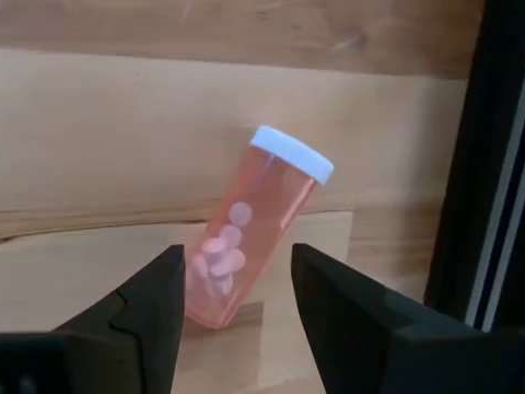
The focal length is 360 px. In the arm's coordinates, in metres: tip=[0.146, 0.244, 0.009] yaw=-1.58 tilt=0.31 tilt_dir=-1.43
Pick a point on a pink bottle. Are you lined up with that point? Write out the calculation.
Pink bottle: pixel (249, 236)
Where the gripper would land: (230, 241)
Offset right in the image ≈ 0.006 m
Offset up in the image ≈ 0.000 m
Image right, in the arm's axes = (cos(yaw), sin(yaw)) = (cos(-1.58), sin(-1.58)) = (-0.009, -1.000)
Image up, in the arm's axes = (-sin(yaw), cos(yaw)) = (1.000, -0.009)
Move = offset right × image right + offset up × image up = 0.006 × (-0.009, -1.000) + 0.000 × (1.000, -0.009) = (0.000, -0.006) m
New position = tip + move = (0.146, 0.244) + (0.000, -0.006) = (0.146, 0.238) m
Length of the move = √(0.000² + (-0.006)²) = 0.006 m
Lined up (within 0.02 m)? 0.006 < 0.02, so yes
